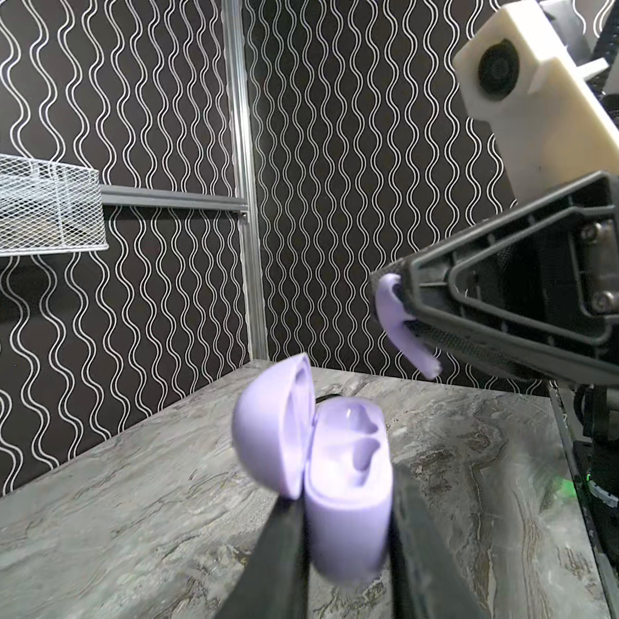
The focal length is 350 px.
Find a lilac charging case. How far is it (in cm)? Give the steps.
Pixel: (318, 454)
Edges: (264, 371), (387, 543)
Apparent span = sqrt((387 - 264)^2 + (543 - 371)^2) = 211 px
Real span ≈ 4.6 cm
Depth = focal length * real span / apparent span = 350 * 4.6 / 211 = 7.6 cm
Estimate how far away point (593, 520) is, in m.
0.392
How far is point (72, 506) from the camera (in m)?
0.453
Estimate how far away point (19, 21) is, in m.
0.513
